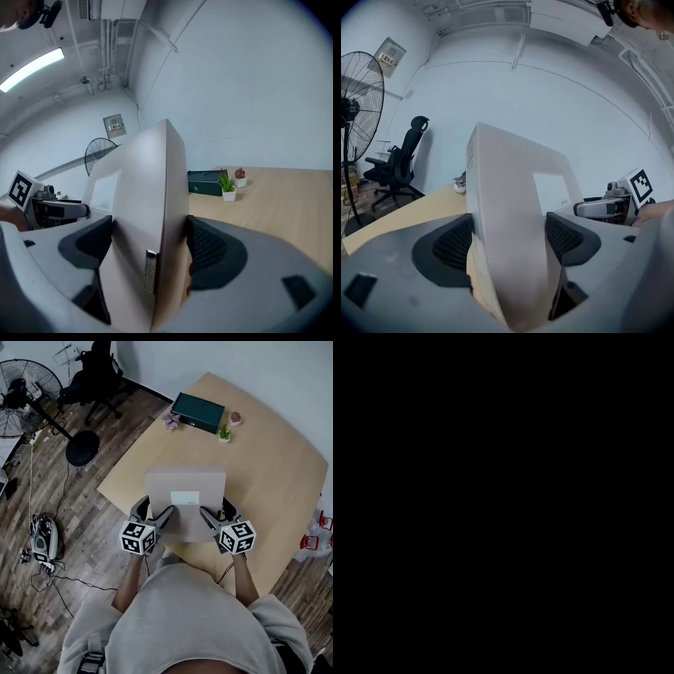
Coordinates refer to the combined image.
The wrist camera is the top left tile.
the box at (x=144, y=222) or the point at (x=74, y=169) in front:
the box at (x=144, y=222)
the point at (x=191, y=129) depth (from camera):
42.4 inches
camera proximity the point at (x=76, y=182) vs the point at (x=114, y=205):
the point at (x=114, y=205)
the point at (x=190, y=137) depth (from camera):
44.9 inches
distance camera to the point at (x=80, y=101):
60.8 inches
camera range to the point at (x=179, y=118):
46.3 inches
